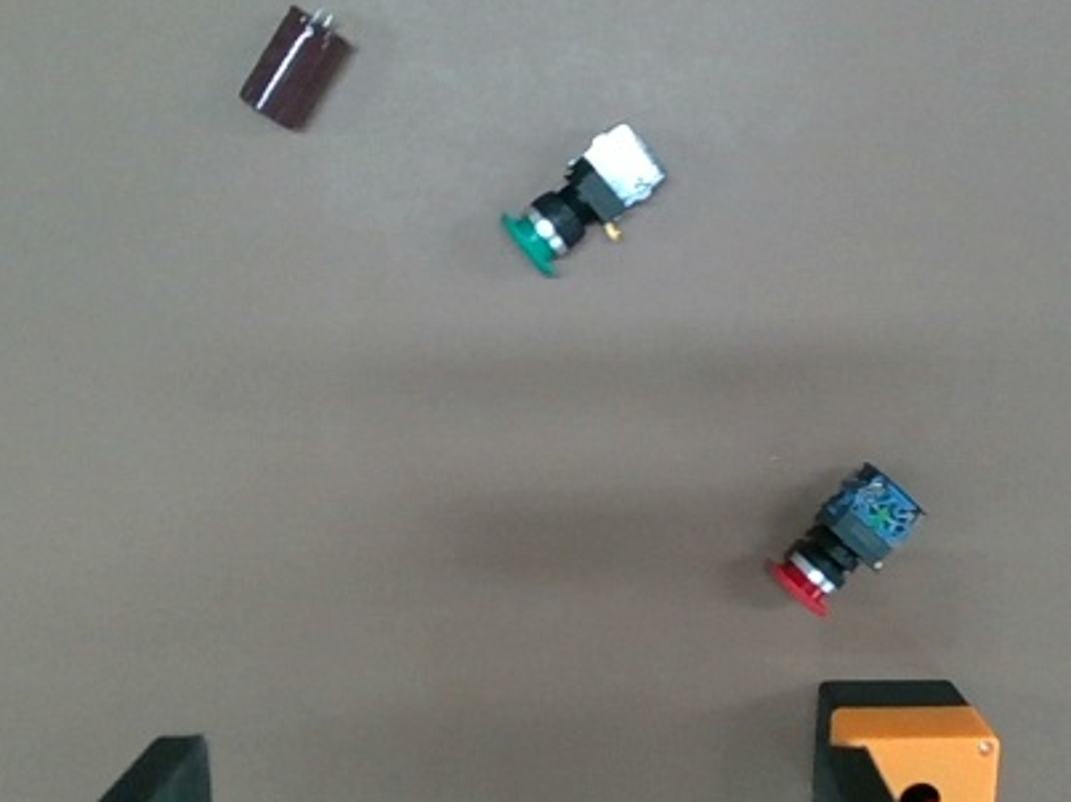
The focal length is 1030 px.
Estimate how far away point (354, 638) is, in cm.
56.5
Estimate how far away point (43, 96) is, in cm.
50.6
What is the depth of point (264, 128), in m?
0.510
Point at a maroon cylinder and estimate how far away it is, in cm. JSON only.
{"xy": [306, 54], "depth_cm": 48.1}
